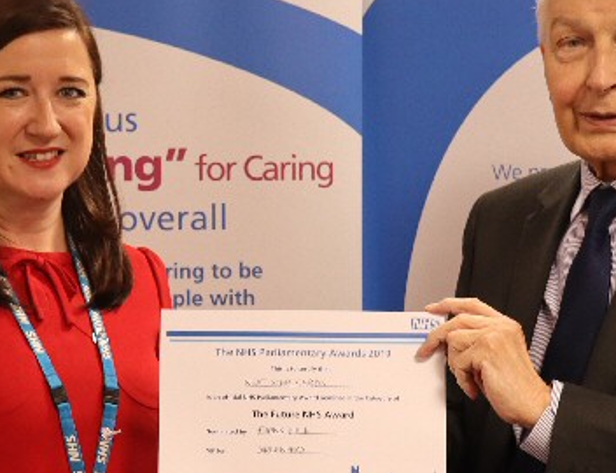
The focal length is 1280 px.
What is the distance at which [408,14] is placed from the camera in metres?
3.58

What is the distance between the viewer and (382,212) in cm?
361

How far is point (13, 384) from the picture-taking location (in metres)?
2.28

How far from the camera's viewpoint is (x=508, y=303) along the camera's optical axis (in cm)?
263

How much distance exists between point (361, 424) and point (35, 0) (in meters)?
1.00

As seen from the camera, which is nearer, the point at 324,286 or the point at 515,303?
the point at 515,303

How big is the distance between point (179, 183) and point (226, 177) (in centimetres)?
13

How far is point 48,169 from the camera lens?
96.3 inches

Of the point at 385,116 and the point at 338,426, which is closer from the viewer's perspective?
the point at 338,426

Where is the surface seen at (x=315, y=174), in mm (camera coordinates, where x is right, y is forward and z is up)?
(22, 3464, 167)

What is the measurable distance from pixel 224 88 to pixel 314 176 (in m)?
0.33

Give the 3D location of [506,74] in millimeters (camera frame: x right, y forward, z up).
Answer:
(555, 3570, 452)

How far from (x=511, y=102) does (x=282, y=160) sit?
67 centimetres

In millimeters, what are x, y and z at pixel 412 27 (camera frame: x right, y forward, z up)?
(290, 3577, 580)

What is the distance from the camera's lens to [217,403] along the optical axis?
7.84ft

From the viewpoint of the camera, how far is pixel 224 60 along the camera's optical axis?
11.4 feet

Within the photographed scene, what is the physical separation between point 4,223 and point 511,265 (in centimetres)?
105

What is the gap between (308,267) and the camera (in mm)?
3467

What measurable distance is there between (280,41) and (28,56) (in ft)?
3.76

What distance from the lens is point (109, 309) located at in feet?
8.14
